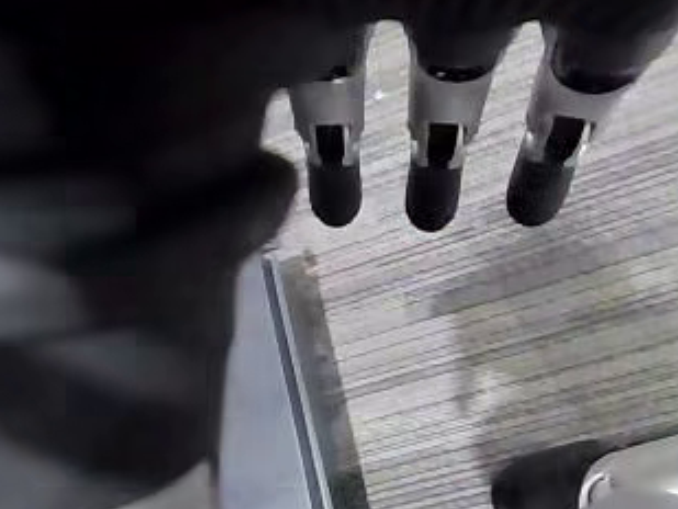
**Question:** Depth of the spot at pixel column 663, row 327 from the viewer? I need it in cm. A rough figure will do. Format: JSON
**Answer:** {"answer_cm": 56}

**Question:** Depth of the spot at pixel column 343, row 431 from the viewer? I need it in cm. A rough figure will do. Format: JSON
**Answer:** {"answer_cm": 60}

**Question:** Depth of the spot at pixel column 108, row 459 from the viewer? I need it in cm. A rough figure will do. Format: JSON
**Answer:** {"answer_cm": 8}

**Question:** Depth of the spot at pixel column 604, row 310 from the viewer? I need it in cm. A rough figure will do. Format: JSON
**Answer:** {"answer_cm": 57}

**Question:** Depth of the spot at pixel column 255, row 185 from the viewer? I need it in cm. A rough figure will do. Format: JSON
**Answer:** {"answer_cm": 7}

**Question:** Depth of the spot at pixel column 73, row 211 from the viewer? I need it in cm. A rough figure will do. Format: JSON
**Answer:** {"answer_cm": 6}

